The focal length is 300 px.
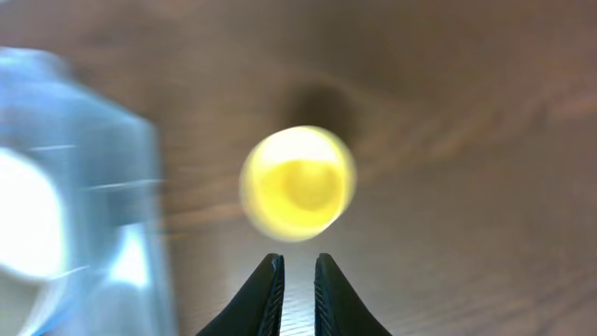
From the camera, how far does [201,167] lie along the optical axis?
0.324m

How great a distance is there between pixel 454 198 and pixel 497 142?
6.6 cm

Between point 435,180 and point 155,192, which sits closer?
point 435,180

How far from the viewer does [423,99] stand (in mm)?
294

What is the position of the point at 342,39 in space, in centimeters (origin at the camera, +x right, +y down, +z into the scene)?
(4.8, -13.0, 31.0)

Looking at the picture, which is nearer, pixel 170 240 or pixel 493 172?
pixel 493 172

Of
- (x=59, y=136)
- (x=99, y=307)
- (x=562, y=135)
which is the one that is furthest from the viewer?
(x=99, y=307)

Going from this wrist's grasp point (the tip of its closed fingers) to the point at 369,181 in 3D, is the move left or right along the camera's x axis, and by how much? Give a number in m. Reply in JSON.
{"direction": "right", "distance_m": 0.073}

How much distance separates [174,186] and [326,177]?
0.164 m

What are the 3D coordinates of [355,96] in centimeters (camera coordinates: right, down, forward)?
(6.0, -7.0, 30.4)

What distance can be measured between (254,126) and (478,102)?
22.1 cm

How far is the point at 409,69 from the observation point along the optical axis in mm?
298

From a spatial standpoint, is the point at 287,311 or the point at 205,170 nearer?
the point at 287,311

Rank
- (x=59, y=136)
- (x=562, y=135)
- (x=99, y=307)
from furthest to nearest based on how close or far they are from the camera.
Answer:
(x=99, y=307) > (x=59, y=136) > (x=562, y=135)

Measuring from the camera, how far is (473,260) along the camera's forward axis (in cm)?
27.8

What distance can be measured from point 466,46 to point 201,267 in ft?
1.139

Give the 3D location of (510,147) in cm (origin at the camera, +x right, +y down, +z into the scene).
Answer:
(20.0, -1.8, 27.9)

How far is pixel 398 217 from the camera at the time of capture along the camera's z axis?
0.290 metres

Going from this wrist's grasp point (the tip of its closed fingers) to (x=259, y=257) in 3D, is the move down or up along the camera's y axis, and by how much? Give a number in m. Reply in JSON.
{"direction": "down", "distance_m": 0.057}

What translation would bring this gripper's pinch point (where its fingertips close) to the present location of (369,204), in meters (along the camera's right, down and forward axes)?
(0.072, 0.002, 0.200)

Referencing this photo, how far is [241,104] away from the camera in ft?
1.056

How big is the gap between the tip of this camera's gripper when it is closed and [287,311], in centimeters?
23.3

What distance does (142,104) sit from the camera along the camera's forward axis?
0.340 m

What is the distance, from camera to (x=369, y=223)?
0.965 ft

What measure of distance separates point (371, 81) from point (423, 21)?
79mm

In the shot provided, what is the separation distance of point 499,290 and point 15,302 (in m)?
0.452

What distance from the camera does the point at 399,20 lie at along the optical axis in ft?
0.992
